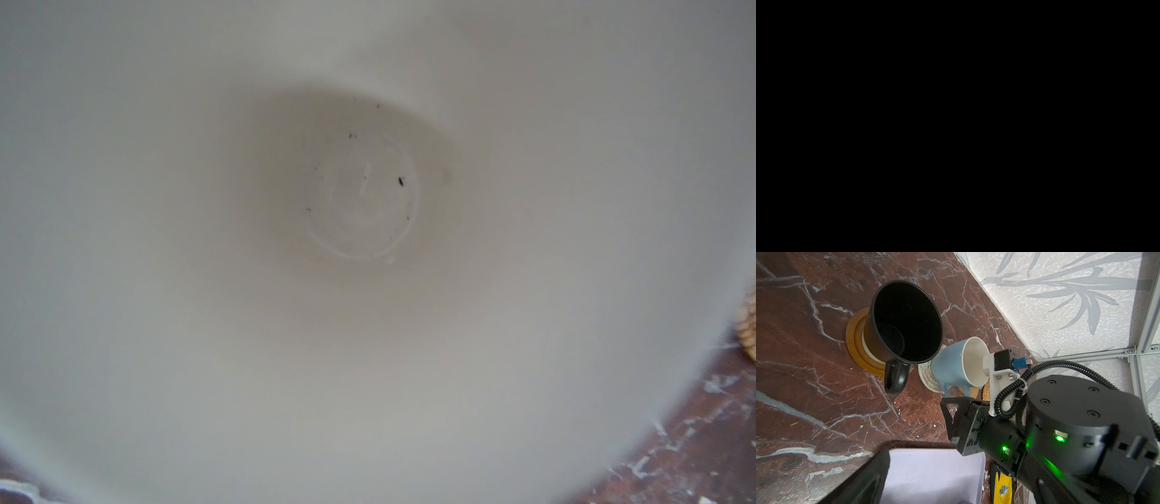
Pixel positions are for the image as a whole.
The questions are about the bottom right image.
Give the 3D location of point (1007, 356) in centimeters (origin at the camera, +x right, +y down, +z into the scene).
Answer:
(7.0, -2.7, 20.0)

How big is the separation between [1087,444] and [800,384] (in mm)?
293

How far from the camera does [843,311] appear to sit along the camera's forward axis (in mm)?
209

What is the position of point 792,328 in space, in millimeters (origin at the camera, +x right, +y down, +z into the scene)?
(-202, -56, 174)

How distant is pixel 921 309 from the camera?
0.199 meters

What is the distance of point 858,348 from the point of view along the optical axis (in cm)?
21.3

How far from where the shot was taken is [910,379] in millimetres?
278

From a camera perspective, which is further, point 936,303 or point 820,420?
point 936,303

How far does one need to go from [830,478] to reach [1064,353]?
974 millimetres

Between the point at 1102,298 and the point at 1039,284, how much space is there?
0.680 feet

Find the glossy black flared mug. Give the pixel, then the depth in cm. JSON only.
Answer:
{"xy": [904, 324], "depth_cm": 23.2}

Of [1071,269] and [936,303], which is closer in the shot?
[936,303]

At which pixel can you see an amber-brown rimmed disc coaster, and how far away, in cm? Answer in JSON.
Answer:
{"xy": [854, 339], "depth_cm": 20.9}

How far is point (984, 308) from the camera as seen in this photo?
465 millimetres

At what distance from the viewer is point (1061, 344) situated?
0.702m

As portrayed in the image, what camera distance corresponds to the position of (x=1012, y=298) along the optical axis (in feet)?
1.722

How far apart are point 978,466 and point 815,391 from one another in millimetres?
394

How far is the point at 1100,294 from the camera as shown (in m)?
0.450

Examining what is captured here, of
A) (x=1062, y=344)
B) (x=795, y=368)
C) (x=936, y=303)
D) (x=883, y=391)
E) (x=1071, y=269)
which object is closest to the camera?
(x=795, y=368)

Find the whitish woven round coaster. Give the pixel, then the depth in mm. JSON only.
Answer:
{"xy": [928, 378], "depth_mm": 298}
